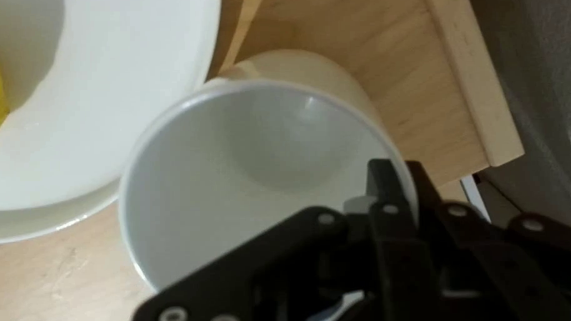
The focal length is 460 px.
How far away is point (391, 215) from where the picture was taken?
123mm

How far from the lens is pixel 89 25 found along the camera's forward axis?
217 mm

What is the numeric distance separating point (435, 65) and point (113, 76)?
0.154 m

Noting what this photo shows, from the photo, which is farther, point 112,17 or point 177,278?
point 112,17

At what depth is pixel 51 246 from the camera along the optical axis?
25.9 centimetres

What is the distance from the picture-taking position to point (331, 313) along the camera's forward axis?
12.2 cm

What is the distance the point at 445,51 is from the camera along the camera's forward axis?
8.36 inches

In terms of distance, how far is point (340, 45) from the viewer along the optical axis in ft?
0.702

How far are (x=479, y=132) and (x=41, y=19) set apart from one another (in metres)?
0.216

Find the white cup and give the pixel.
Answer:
(252, 180)

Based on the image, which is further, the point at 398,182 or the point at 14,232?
the point at 14,232

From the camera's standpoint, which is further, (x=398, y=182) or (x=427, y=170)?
(x=427, y=170)

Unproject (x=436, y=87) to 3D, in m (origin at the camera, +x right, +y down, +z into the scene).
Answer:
(0.074, -0.036, 0.219)

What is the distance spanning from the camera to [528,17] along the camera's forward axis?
360mm

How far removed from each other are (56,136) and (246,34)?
0.351 feet

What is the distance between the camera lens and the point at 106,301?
0.888 feet

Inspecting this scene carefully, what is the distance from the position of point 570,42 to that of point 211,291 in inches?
13.50

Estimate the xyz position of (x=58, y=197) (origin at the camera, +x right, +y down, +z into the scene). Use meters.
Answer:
(-0.114, 0.018, 0.241)
